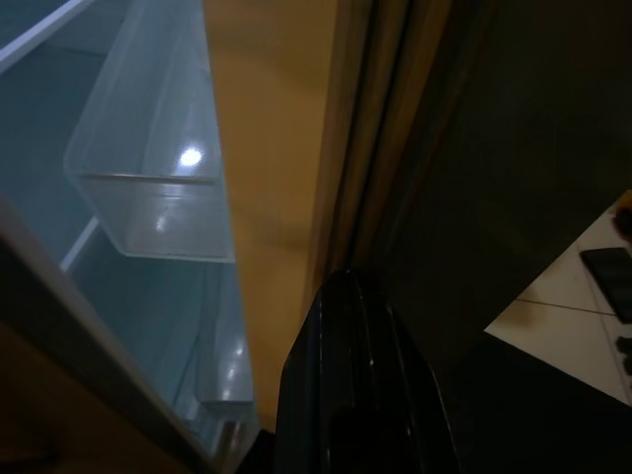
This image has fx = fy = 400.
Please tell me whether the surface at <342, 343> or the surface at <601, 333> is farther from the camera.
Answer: surface at <601, 333>
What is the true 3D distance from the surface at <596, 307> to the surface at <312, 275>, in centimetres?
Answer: 109.9
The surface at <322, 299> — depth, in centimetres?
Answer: 8.5
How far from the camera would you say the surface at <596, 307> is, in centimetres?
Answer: 96.1
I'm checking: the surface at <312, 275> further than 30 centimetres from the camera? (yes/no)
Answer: no
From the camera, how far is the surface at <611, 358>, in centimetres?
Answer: 90.0
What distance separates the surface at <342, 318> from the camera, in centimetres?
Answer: 8.0
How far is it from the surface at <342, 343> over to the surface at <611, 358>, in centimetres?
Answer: 108.7
